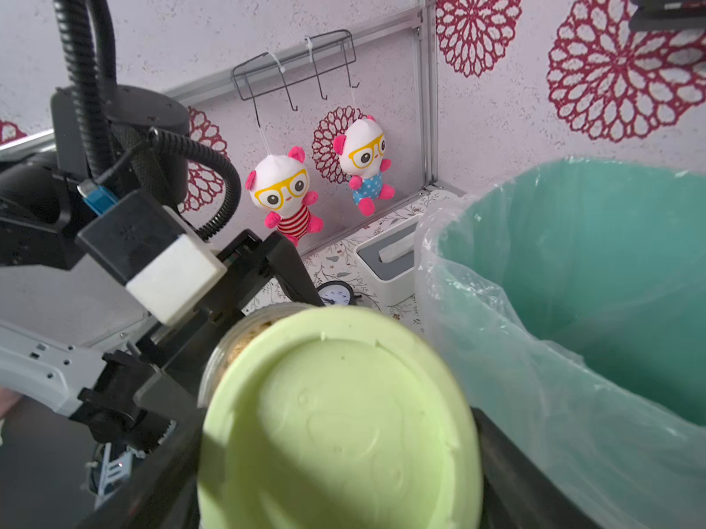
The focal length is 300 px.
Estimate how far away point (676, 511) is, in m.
0.140
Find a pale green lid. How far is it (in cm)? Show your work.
Position in the image: (336, 426)
Opposite edges: (204, 417), (472, 417)
Size in pixels = 472 - 204 = 268 px
True size ≈ 6.9 cm
Depth = focal length × true size / size in pixels = 300 × 6.9 / 268 = 7.7 cm
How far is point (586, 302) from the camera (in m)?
0.325
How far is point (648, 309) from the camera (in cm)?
27.9
